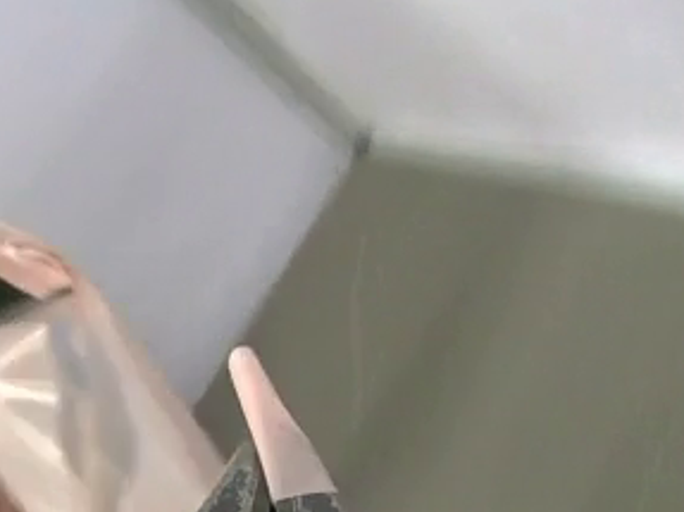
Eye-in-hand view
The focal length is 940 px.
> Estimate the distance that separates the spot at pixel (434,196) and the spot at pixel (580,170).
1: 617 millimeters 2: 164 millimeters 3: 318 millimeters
2
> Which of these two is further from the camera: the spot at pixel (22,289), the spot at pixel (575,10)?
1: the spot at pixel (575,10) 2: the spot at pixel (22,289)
1
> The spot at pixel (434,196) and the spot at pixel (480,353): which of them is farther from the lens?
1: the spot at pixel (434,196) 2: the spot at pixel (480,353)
1
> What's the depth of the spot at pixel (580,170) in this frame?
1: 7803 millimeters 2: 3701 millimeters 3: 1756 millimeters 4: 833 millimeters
4
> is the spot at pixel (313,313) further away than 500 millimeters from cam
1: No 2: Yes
2
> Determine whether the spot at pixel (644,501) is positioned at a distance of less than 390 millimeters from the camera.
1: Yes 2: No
2
